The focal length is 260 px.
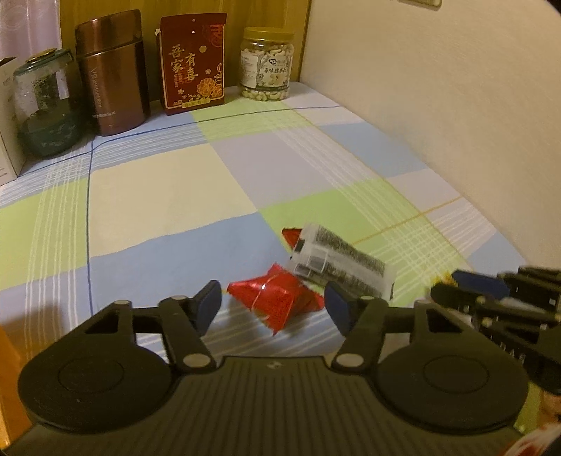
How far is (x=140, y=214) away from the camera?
236 millimetres

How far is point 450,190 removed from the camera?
319 mm

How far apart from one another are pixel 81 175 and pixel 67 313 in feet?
0.643

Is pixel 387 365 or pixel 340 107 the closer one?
pixel 387 365

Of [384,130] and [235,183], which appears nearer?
[235,183]

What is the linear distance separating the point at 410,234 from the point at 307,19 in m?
0.518

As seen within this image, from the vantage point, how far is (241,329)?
0.171 metres

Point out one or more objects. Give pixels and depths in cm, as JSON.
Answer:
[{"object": "red pouch", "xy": [194, 63], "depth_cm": 34.5}]

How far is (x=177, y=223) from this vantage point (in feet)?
0.762

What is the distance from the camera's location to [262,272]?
206mm

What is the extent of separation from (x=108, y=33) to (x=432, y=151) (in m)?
0.518

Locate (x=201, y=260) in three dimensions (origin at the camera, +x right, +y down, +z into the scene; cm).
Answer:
(-5.8, 3.2, 20.7)

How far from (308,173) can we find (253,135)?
0.110 metres

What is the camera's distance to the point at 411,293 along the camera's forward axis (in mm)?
199

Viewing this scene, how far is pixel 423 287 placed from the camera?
204 mm

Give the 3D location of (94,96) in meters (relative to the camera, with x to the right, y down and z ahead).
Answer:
(-0.270, -0.189, 0.293)

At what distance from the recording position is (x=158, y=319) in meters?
0.084

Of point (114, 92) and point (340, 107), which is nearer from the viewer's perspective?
point (114, 92)
